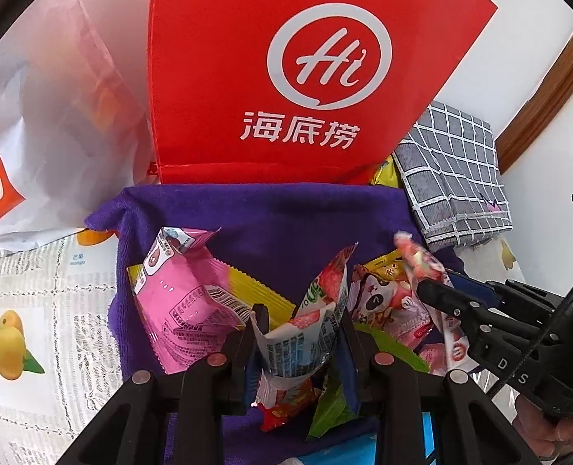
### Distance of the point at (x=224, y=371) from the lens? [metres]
It's 0.072 metres away.

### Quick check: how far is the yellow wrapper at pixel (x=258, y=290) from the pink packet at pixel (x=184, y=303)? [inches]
My estimate is 1.6 inches.

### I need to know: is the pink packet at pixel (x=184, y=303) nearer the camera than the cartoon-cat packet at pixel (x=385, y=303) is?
yes

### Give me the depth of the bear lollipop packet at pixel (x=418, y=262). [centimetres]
The camera is 17.1 centimetres from the bear lollipop packet at pixel (x=418, y=262).

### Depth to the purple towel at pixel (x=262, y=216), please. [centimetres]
Around 23.2 centimetres.

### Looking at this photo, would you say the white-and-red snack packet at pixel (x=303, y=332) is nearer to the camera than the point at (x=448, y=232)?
yes

